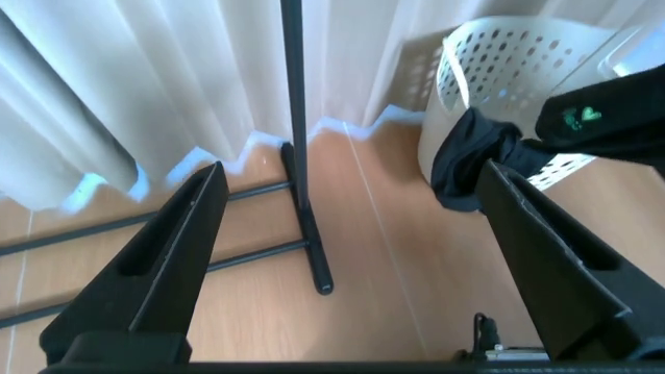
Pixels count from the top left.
Seen from the camera, which is farther off, the spot at pixel (44, 69) or the spot at pixel (139, 64)?

spot at pixel (139, 64)

Seen from the camera, which is farther off, the spot at pixel (101, 49) or the spot at pixel (649, 181)?

spot at pixel (649, 181)

the depth at the spot at pixel (269, 121) (centimeters)? Leave out the unit.

88.4

Guess how far the spot at pixel (373, 178) is from the lens. (in centimeters) Leave out the unit.

93.5

What is the depth value of the spot at pixel (89, 170) (centimeters)? Leave out the unit.

84.8

how far apart the spot at pixel (139, 64) and the spot at pixel (373, 178)
(in centimeters) Leave out the unit.

59.7

